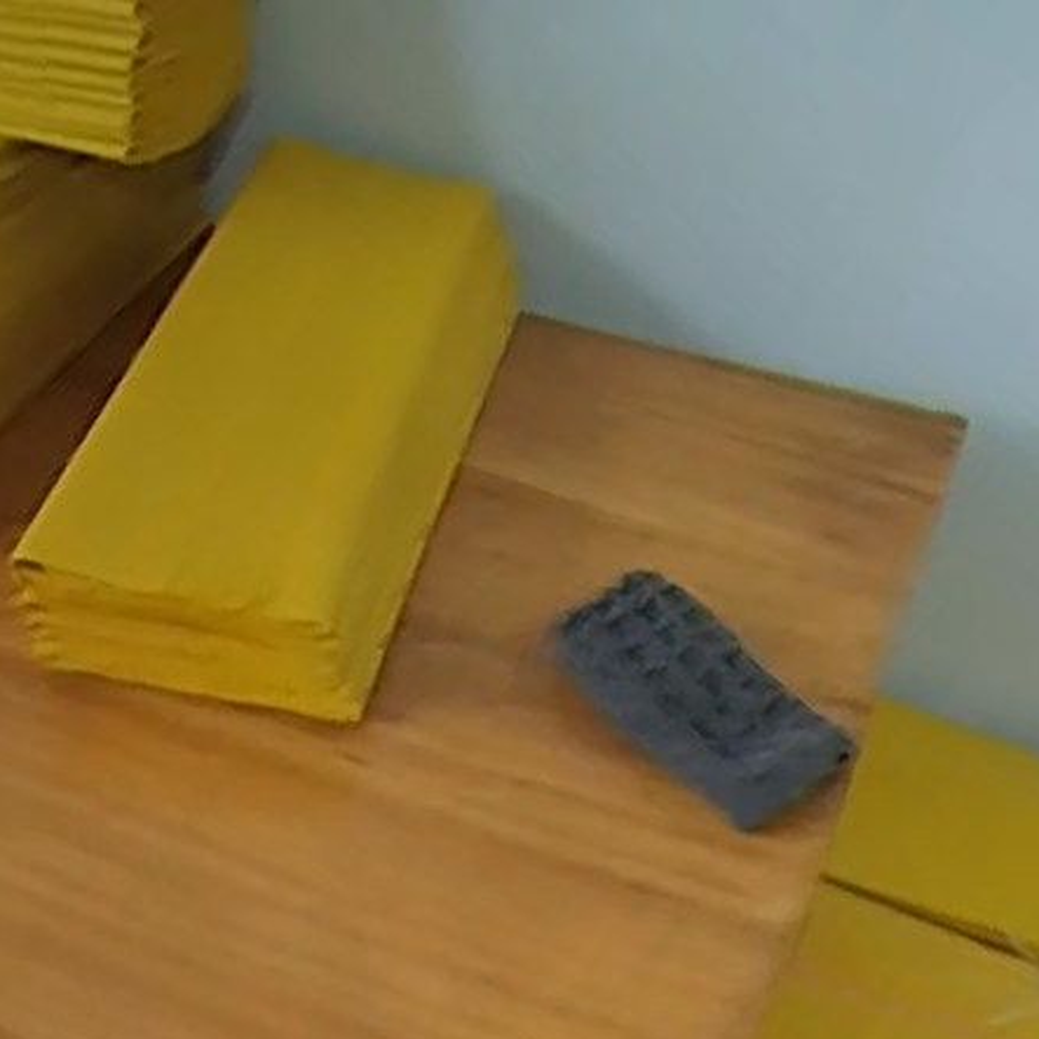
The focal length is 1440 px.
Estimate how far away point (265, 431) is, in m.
0.586
